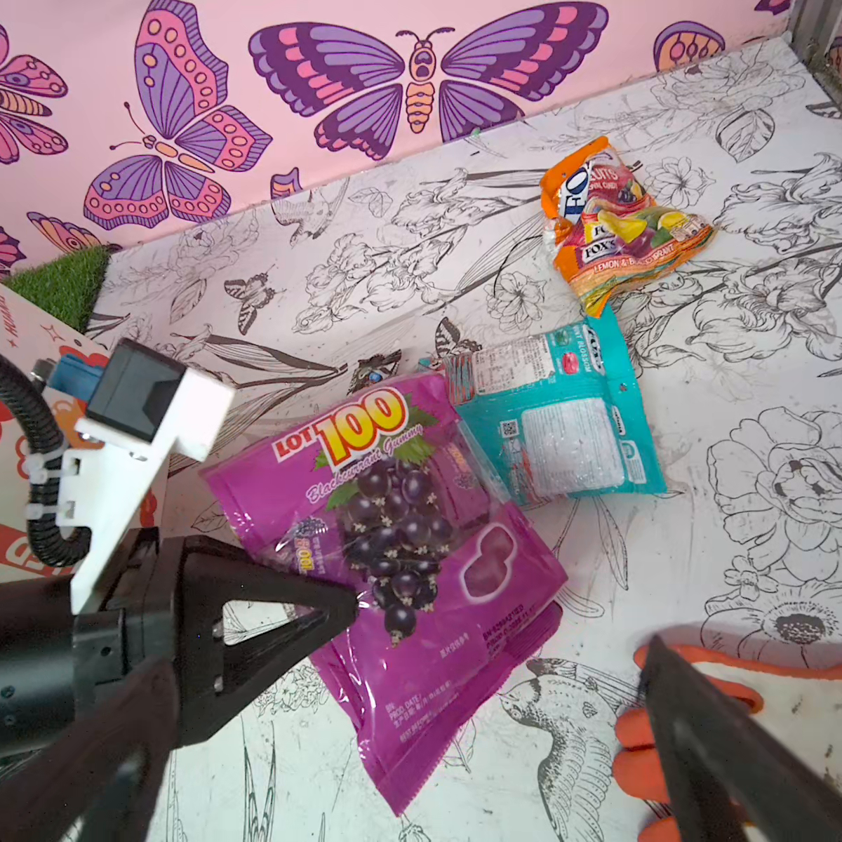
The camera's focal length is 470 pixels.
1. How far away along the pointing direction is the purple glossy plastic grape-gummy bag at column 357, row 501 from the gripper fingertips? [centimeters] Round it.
12 centimeters.
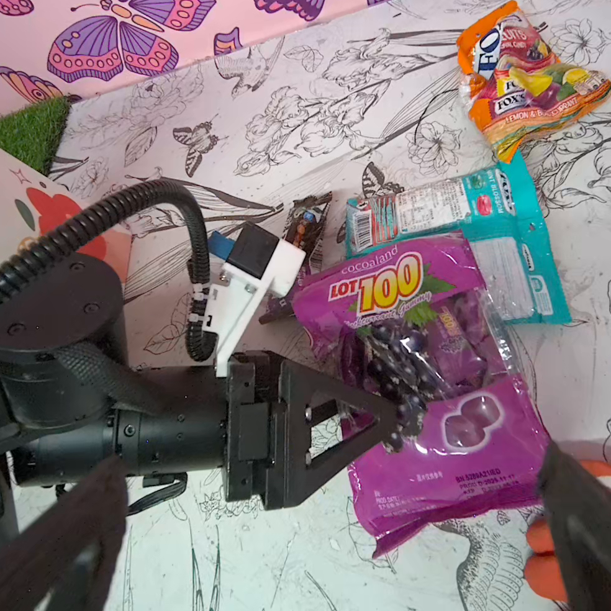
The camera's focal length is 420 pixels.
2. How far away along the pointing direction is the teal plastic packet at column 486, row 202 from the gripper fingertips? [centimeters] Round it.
26 centimeters.
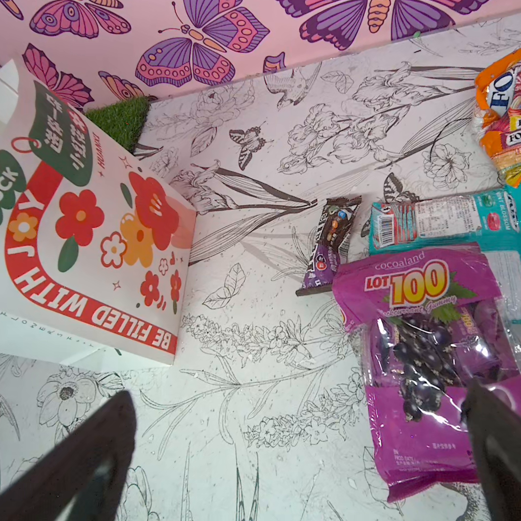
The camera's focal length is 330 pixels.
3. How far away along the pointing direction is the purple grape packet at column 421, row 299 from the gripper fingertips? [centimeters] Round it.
15 centimeters.
